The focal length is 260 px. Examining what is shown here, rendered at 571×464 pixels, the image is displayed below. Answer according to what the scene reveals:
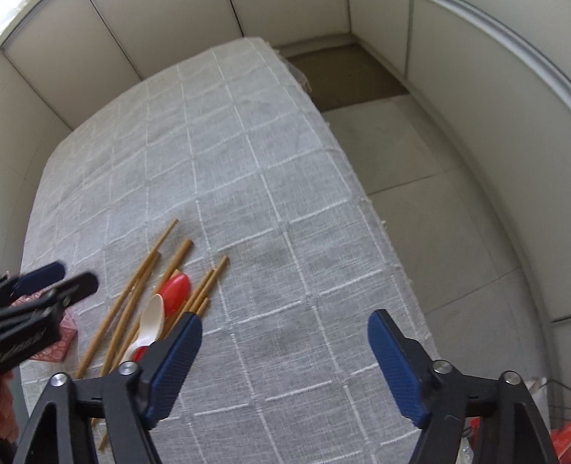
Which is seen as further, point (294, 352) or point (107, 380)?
point (294, 352)

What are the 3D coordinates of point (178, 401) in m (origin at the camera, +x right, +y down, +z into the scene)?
(-0.100, 0.151, 0.200)

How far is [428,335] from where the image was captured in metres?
0.197

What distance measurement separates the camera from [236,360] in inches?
8.18

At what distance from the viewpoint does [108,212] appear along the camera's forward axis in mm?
306

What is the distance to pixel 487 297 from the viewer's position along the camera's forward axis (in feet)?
1.504

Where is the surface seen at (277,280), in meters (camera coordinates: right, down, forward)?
(-0.007, 0.035, 0.227)

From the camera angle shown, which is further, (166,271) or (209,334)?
(166,271)

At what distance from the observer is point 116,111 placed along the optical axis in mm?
414

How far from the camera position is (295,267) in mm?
229

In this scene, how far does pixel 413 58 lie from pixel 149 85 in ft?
2.304

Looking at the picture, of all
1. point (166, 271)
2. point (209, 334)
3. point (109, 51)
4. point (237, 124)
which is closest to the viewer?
point (209, 334)

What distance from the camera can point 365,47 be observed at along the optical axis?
2.681 feet

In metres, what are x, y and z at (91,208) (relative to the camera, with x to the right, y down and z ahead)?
(-0.292, -0.047, 0.319)

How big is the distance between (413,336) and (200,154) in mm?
304

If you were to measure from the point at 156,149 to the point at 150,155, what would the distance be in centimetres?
1.2

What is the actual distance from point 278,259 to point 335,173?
102 millimetres

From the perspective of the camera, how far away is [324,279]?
0.720ft

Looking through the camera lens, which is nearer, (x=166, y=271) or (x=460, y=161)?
(x=166, y=271)

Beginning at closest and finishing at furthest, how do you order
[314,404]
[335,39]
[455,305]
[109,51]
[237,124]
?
[314,404]
[237,124]
[455,305]
[109,51]
[335,39]

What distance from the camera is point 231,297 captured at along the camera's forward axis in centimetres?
23.0

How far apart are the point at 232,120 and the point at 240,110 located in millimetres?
21

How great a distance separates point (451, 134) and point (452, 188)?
166mm
